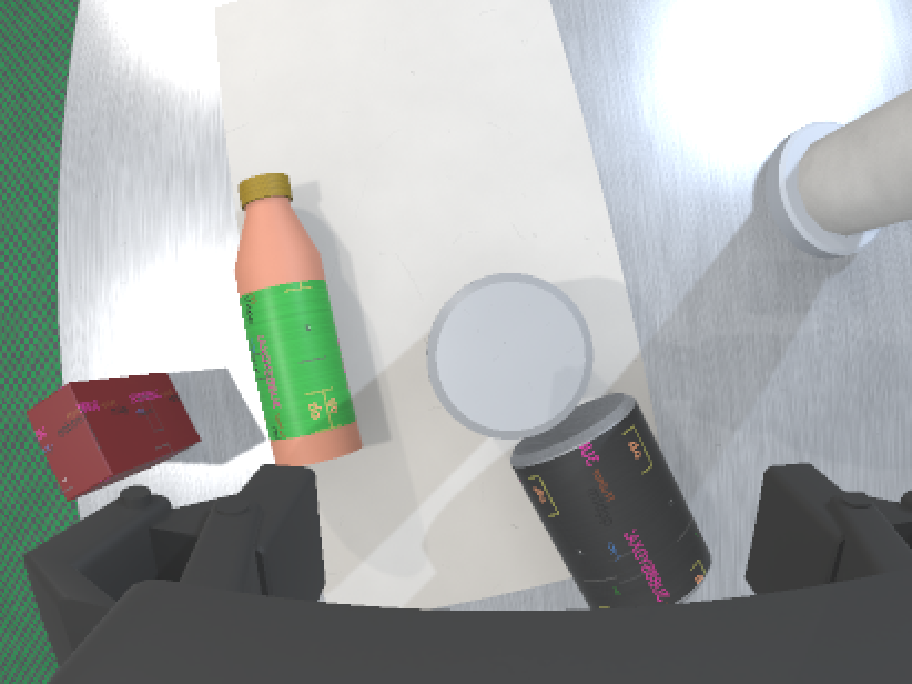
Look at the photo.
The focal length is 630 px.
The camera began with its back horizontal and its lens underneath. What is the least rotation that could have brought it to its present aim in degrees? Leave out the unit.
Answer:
1
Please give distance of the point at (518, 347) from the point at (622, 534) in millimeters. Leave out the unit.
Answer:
119
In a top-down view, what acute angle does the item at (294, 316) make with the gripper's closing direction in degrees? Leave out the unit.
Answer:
76
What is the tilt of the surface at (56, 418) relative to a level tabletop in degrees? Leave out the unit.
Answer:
0
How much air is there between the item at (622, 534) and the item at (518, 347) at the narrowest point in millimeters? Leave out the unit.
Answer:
18
